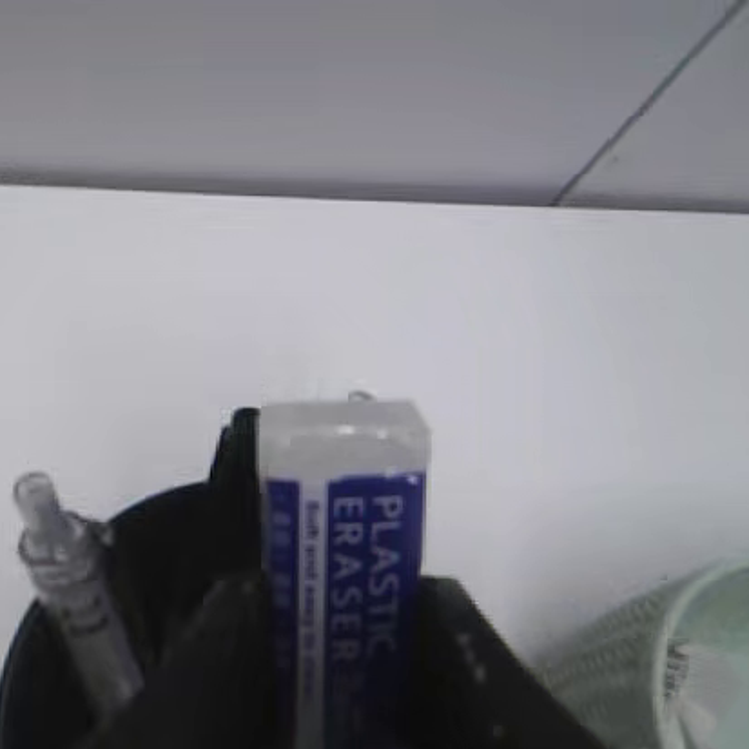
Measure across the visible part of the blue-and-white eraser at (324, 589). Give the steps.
Physical size ≈ 1.7 cm
Endpoints: (272, 591), (415, 588)
Apparent size = √((415 - 272)² + (591 - 588)²) = 143 px
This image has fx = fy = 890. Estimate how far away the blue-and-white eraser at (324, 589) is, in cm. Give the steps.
Depth = focal length · physical size / apparent size = 890 · 1.7 / 143 = 10.6 cm
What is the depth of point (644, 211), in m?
0.36
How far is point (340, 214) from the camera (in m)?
0.32
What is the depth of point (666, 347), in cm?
34.1
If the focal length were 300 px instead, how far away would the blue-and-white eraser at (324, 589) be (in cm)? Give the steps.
Depth = focal length · physical size / apparent size = 300 · 1.7 / 143 = 3.6 cm
